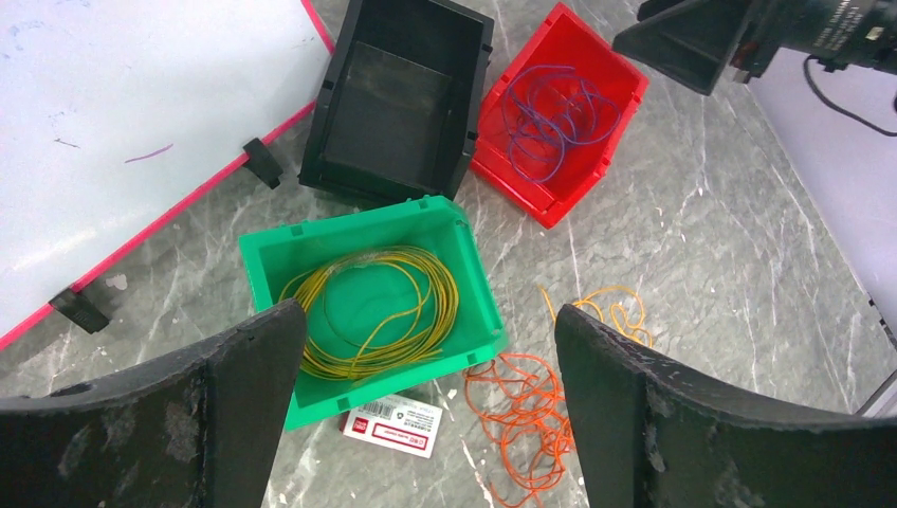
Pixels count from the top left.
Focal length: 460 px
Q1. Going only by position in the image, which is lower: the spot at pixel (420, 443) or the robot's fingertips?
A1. the spot at pixel (420, 443)

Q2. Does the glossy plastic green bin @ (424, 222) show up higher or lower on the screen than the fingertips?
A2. higher

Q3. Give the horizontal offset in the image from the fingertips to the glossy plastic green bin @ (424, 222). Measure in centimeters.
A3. 1.3 cm left

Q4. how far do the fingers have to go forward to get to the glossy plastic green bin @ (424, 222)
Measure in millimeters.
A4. 162 mm

